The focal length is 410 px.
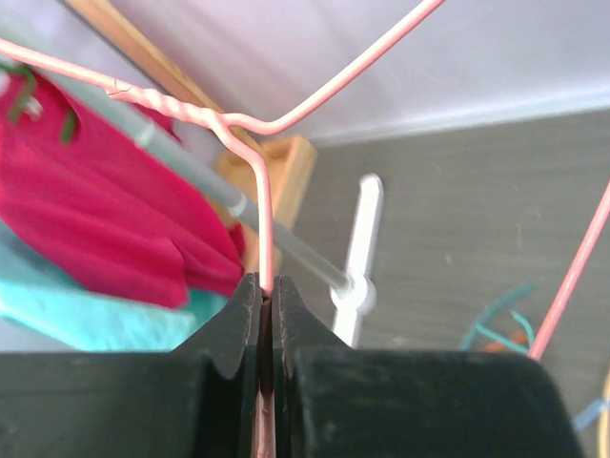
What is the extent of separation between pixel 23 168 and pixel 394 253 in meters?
0.463

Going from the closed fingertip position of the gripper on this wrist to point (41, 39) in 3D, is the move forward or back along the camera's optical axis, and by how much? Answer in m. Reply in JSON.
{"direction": "forward", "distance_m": 0.117}

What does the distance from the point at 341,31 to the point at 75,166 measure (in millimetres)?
394

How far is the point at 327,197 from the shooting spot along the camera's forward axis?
27.99 inches

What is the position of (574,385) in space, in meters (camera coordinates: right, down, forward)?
(0.250, 0.145, 0.398)

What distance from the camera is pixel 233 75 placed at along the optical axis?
0.722m

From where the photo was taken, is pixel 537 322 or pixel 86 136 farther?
pixel 86 136

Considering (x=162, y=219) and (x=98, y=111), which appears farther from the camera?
(x=162, y=219)

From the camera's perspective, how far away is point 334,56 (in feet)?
2.024

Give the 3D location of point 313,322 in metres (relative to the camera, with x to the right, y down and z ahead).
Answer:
(0.002, 0.022, 0.097)

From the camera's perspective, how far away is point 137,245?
46.3 centimetres

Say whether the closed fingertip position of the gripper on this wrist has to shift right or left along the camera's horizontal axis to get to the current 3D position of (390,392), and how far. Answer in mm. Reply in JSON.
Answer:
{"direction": "right", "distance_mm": 21}

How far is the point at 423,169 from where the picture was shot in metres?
0.619

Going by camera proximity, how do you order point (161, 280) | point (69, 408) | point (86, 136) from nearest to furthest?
point (69, 408) → point (161, 280) → point (86, 136)

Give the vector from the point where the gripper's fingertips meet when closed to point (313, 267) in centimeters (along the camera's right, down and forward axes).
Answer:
(2.3, 2.6, 34.8)

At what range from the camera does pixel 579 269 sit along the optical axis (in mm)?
435

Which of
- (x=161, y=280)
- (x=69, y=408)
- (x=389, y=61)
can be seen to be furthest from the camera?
(x=389, y=61)

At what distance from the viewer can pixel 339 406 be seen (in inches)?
1.25

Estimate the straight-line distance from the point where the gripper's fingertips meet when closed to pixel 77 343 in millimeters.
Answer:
222

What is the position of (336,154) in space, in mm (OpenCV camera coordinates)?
(56, -134, 747)

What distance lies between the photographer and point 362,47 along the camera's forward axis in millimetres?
585

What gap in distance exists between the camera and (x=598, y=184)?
0.469 metres

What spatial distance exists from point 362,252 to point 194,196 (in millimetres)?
299

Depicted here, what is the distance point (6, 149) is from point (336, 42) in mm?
441

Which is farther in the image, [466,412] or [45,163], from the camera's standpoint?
[45,163]

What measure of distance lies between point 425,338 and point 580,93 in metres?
0.356
